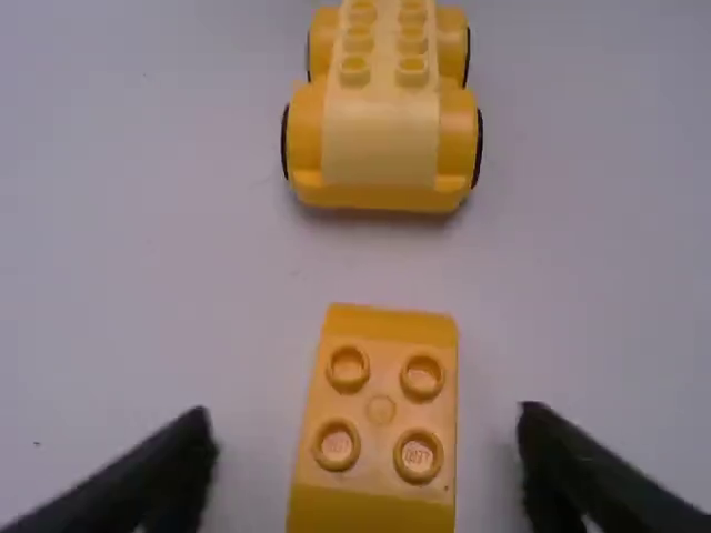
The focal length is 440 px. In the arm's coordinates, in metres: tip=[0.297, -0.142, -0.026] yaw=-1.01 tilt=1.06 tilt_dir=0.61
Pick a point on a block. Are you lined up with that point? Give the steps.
Block: at (380, 412)
Where the gripper would land if lowered vertically: (367, 428)
Error right in the picture: about 0.003 m
Error up in the picture: about 0.001 m
Picture right, in the arm's axes = (cos(yaw), sin(yaw)) = (cos(-1.01), sin(-1.01)) = (0.532, -0.847)
Picture up, in the arm's axes = (-sin(yaw), cos(yaw)) = (0.847, 0.532)
Move = error right * picture right + error up * picture up = 0.003 * (0.532, -0.847) + 0.001 * (0.847, 0.532) = (0.002, -0.002) m
New position = tip + move = (0.297, -0.142) + (0.002, -0.002) = (0.299, -0.144) m
Distance to move = sqrt(0.002^2 + (-0.002)^2) = 0.003 m
Lined up (within 0.02 m)? 0.003 < 0.02, so yes
